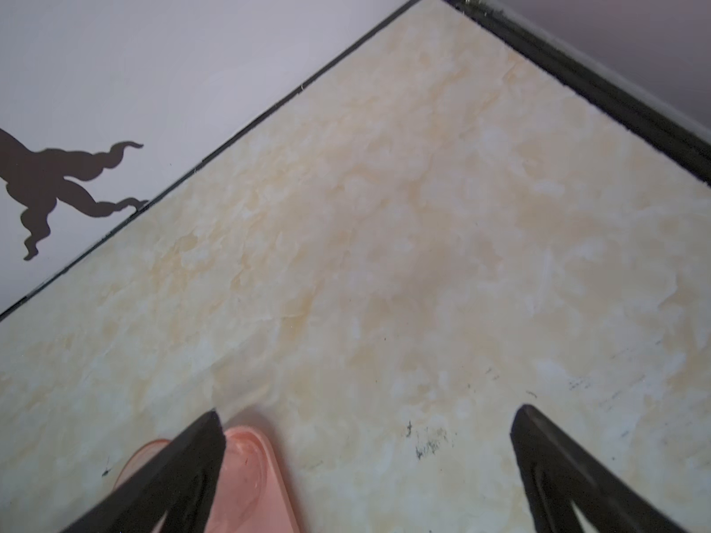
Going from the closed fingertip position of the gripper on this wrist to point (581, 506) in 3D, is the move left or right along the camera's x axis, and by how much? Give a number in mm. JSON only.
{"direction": "right", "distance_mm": 47}

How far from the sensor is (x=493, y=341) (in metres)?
0.221

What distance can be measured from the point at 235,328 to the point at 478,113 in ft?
1.048

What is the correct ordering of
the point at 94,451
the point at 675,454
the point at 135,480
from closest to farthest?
1. the point at 135,480
2. the point at 675,454
3. the point at 94,451

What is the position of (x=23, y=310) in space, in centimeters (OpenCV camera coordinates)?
(-49.6, 6.1, 47.3)

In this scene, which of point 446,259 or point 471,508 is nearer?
point 471,508

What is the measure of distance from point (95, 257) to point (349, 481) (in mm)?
464

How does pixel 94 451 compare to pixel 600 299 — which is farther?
pixel 94 451

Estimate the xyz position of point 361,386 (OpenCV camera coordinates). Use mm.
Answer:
(5, 91, 248)

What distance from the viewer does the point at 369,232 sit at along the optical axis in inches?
11.51

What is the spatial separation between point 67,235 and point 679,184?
727mm

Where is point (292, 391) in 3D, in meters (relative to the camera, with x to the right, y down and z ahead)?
(-0.055, 0.102, 0.269)

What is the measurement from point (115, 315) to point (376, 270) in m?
0.344

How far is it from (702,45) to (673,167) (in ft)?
0.340

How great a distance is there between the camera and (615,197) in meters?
0.218

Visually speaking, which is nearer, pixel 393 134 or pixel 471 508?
pixel 471 508

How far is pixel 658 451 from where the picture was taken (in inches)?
6.71

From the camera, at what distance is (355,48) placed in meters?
0.415

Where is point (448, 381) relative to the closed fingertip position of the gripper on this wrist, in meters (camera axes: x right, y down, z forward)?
(0.067, 0.034, 0.128)

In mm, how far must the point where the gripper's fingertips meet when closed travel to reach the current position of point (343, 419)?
164

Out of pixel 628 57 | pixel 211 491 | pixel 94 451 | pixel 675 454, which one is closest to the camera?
pixel 211 491

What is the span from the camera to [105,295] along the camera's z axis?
0.413 m

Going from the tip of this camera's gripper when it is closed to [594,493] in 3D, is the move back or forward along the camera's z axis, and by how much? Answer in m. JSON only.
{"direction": "back", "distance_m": 0.034}

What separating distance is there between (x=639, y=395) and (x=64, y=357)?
23.21 inches

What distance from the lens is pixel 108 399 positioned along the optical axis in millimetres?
349

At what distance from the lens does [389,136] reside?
0.320m

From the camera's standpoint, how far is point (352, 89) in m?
0.368
